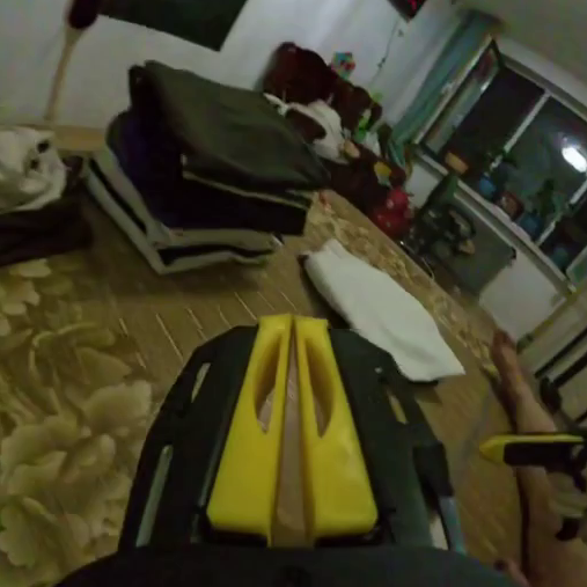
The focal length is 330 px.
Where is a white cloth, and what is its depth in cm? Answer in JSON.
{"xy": [365, 295], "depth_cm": 73.3}
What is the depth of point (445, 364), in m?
0.698
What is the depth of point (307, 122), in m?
2.133
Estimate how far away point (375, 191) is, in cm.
292.0
